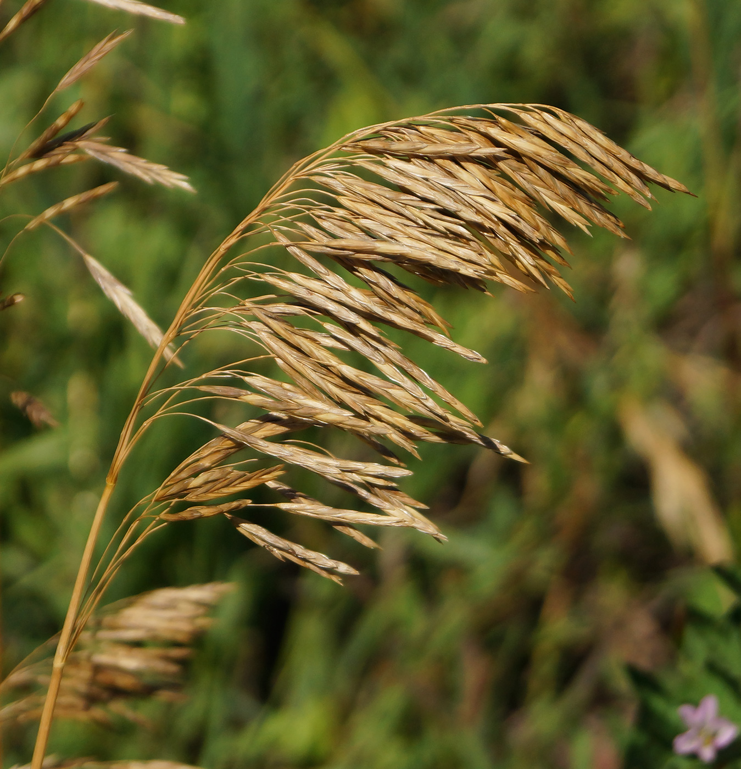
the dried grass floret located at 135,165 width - 0.3 cm.
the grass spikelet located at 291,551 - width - 0.3 cm.
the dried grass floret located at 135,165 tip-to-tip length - 2.4 cm.
